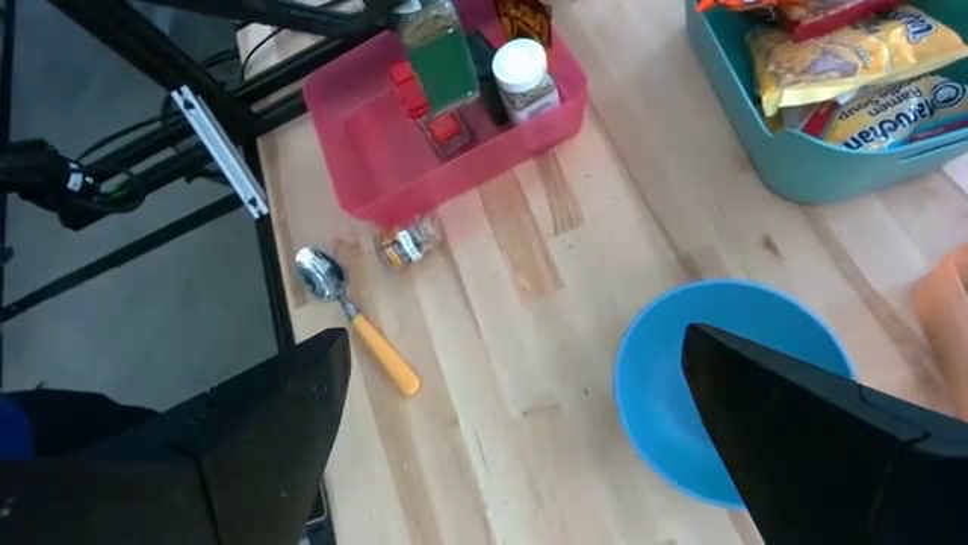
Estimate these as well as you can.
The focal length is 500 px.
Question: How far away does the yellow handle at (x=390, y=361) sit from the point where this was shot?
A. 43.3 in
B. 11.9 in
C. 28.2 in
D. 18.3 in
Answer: D

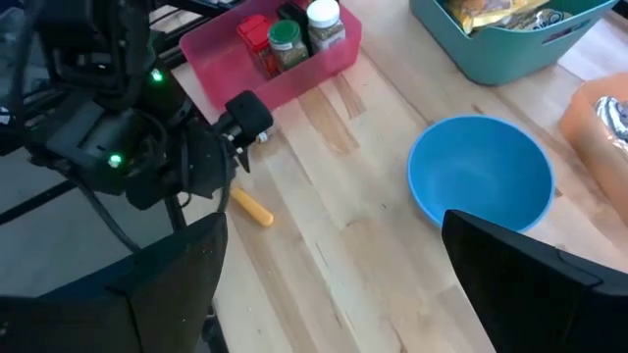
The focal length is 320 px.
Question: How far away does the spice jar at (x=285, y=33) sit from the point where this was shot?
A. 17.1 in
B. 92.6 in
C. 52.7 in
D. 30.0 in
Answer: A

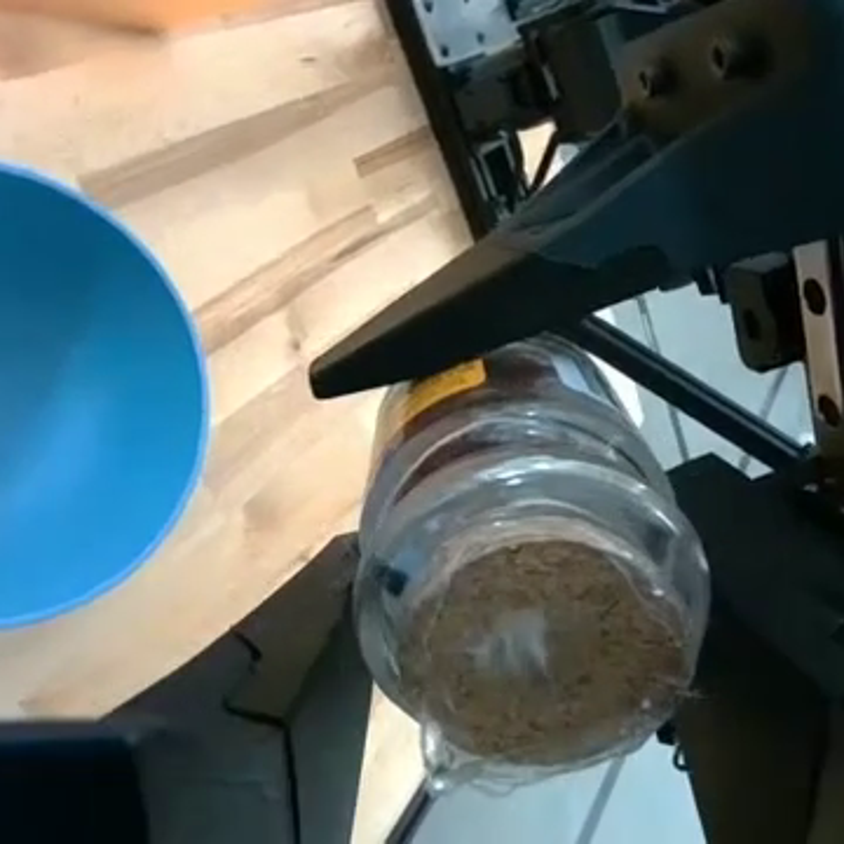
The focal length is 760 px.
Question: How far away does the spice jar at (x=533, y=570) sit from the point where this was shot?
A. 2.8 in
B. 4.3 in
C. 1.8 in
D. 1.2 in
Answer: A

